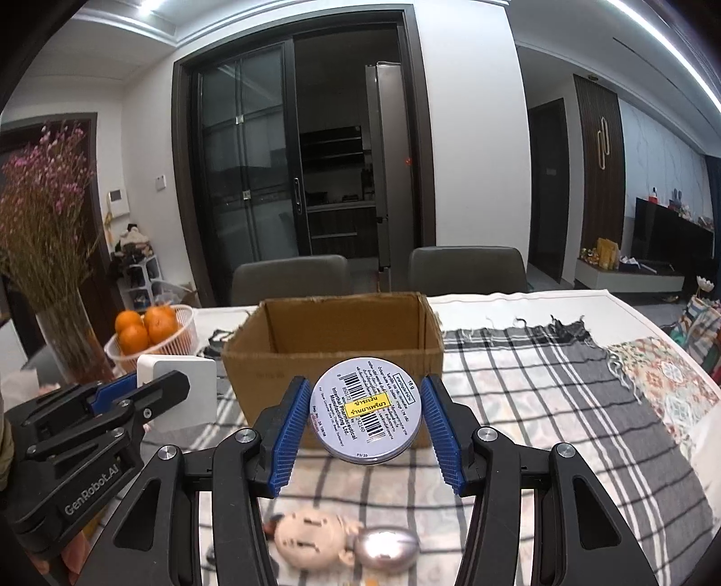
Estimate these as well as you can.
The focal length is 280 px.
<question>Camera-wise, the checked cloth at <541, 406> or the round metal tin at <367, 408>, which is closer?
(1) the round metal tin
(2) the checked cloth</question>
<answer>(1) the round metal tin</answer>
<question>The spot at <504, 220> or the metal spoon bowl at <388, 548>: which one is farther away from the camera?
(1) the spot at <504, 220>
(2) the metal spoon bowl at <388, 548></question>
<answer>(1) the spot at <504, 220></answer>
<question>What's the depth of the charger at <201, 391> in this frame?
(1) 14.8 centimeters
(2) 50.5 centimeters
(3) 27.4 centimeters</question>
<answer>(1) 14.8 centimeters</answer>
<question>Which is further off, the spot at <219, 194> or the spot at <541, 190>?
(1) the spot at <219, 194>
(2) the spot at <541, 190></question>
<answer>(2) the spot at <541, 190></answer>
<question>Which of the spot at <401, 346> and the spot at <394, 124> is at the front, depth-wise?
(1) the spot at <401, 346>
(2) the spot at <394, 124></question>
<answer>(1) the spot at <401, 346></answer>
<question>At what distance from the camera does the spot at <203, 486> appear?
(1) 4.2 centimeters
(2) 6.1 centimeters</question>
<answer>(2) 6.1 centimeters</answer>
